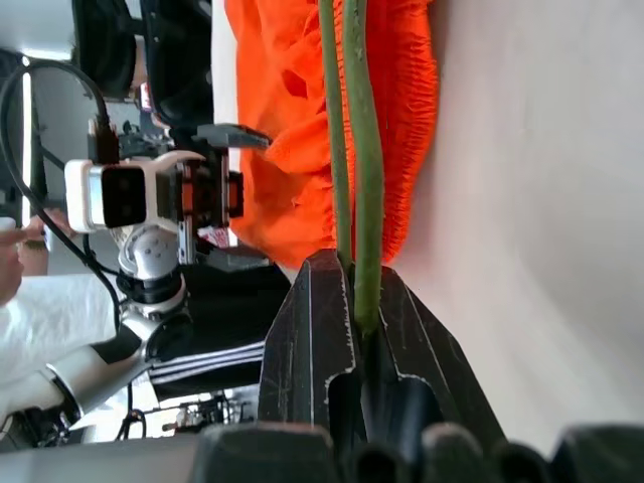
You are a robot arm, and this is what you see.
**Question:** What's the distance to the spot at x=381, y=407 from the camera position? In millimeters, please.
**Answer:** The camera is 63 millimeters from the spot at x=381, y=407.

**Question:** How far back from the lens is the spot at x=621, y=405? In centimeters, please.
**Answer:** About 10.8 centimeters.

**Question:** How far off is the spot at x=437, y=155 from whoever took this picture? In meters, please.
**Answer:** About 0.175 meters from the camera.

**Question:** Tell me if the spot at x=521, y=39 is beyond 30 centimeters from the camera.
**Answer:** no

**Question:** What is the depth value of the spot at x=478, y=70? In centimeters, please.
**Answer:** Somewhere near 14.9 centimeters.

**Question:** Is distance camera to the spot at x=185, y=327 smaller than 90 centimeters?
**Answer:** yes

